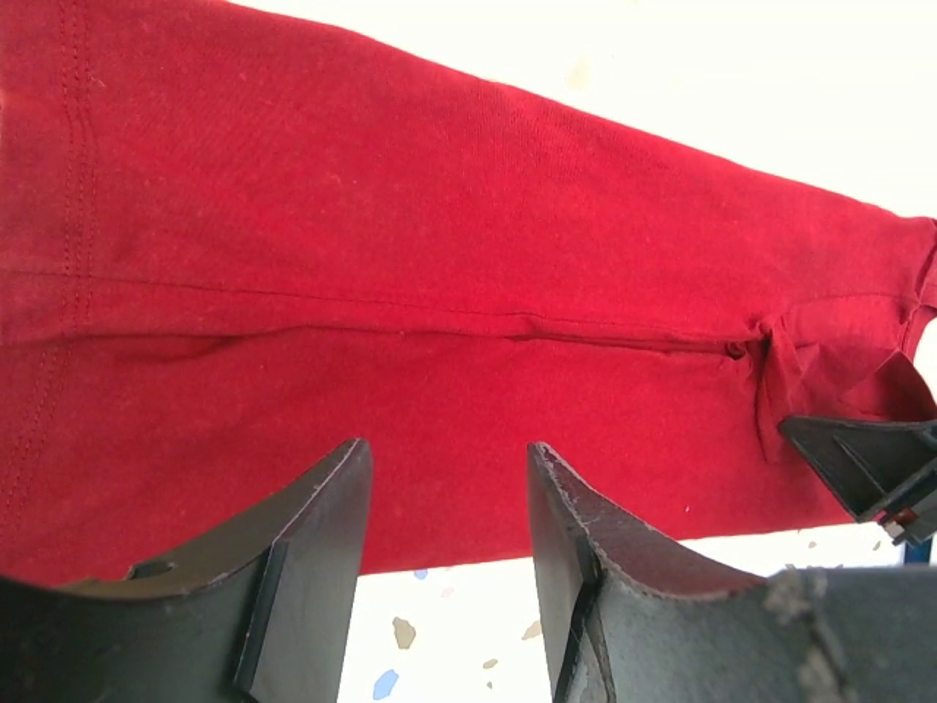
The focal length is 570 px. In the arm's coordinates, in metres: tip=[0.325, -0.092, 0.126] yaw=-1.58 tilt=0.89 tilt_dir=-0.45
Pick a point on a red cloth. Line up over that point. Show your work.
Red cloth: pixel (290, 237)
Going straight down, the gripper lands at: (335, 397)
Offset right in the picture ≈ -0.018 m
Offset up in the picture ≈ 0.067 m
Picture right, in the arm's axes = (cos(yaw), sin(yaw)) = (cos(-1.58), sin(-1.58)) = (-0.009, -1.000)
Picture up, in the arm's axes = (-sin(yaw), cos(yaw)) = (1.000, -0.009)
Move = offset right * picture right + offset up * picture up = -0.018 * (-0.009, -1.000) + 0.067 * (1.000, -0.009) = (0.067, 0.017) m
Goal = tip + move = (0.325, -0.092) + (0.067, 0.017) = (0.392, -0.075) m
Distance to move = sqrt(0.067^2 + 0.017^2) = 0.069 m
Lined up to begin with (within 0.02 m)? 0.069 >= 0.02, so no
